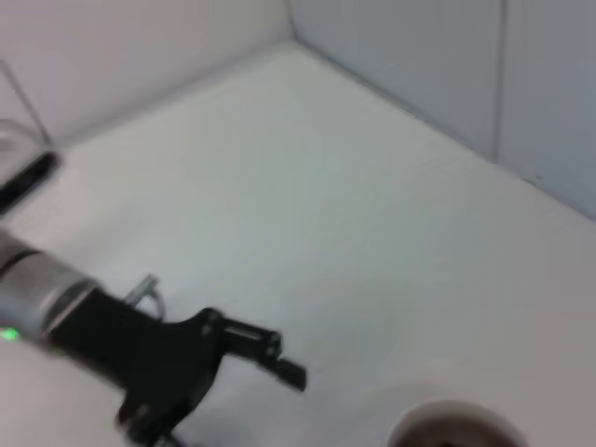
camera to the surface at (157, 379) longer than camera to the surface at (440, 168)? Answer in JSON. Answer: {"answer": false}
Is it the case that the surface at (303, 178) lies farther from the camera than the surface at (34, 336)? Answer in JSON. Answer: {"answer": true}
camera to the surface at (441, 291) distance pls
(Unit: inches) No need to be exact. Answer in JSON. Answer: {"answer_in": 18}
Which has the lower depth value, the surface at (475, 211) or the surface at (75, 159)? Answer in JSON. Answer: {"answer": "surface at (475, 211)"}
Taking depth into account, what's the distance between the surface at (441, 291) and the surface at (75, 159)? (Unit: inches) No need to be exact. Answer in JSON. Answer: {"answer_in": 19}
